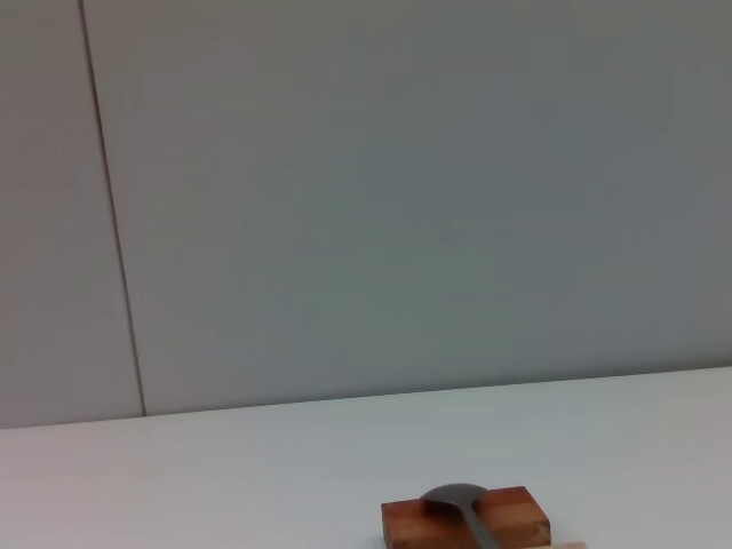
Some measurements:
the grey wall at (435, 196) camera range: 17.4 inches
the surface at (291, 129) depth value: 17.0 inches
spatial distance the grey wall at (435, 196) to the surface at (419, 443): 6.1 inches
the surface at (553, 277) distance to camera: 17.9 inches
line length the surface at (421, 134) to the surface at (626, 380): 8.1 inches
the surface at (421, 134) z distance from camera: 17.1 inches
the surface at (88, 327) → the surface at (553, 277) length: 12.0 inches
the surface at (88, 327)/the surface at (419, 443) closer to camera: The surface at (419, 443)
